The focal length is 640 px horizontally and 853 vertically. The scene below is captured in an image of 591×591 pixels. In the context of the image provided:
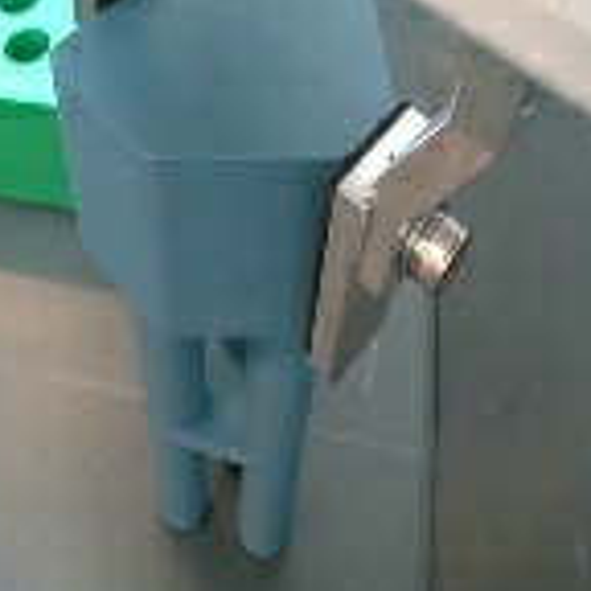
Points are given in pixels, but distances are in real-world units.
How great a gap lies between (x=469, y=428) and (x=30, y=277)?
0.197m

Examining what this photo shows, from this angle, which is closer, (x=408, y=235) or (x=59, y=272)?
(x=408, y=235)

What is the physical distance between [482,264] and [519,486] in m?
0.082

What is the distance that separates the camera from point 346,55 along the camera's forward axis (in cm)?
14.5

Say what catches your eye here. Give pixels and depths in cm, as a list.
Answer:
- peg (215, 215): 13.3 cm

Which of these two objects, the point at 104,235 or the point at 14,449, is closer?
the point at 104,235

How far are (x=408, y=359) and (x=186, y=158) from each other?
177 mm

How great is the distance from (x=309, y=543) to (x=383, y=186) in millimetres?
147

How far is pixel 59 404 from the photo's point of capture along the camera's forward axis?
10.07 inches

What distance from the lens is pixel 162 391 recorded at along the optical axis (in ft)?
0.629

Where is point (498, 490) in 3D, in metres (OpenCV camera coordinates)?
(0.068, 0.050, 0.226)

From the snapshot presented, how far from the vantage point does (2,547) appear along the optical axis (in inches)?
8.82

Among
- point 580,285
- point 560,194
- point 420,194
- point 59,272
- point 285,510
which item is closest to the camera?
point 420,194

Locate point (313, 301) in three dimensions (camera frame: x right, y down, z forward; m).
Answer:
(0.004, 0.001, 0.142)

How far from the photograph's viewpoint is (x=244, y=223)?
0.134m

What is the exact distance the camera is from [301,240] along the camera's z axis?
137 millimetres

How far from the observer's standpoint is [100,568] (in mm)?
225

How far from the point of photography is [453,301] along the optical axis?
0.929 ft
